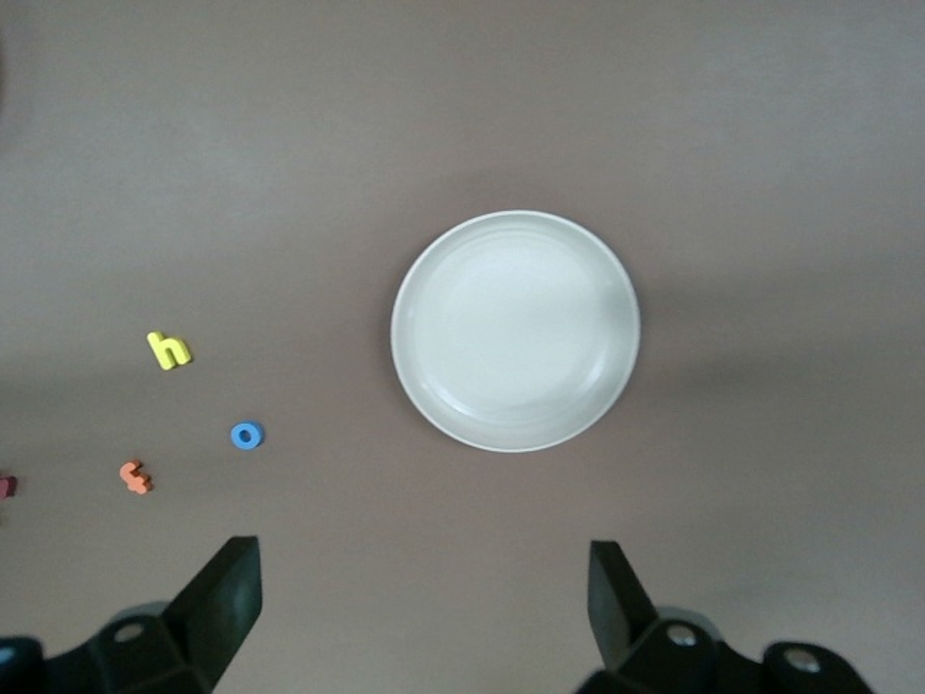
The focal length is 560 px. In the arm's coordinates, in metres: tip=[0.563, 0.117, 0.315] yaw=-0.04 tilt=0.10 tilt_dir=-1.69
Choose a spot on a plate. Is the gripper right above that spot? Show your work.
Plate: pixel (515, 317)
Where the gripper would land: (452, 342)
Error right in the picture ≈ 0.053 m
Error up in the picture ≈ 0.020 m
Picture right, in the arm's axes = (cos(yaw), sin(yaw)) = (cos(-0.04), sin(-0.04)) = (0.999, -0.040)
Picture up, in the arm's axes = (-sin(yaw), cos(yaw)) = (0.040, 0.999)
Move = error right × picture right + error up × picture up = 0.053 × (0.999, -0.040) + 0.020 × (0.040, 0.999) = (0.054, 0.018) m
Goal = tip + move = (0.563, 0.117) + (0.054, 0.018) = (0.617, 0.135) m
Length of the move = √(0.054² + 0.018²) = 0.057 m
Lined up (within 0.02 m)? 0.057 ≥ 0.02, so no
